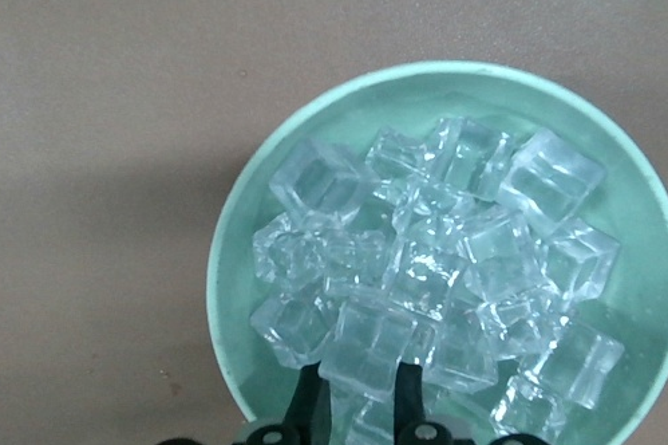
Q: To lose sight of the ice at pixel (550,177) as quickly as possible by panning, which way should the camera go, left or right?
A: left
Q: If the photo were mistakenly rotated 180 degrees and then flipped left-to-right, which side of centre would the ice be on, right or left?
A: right
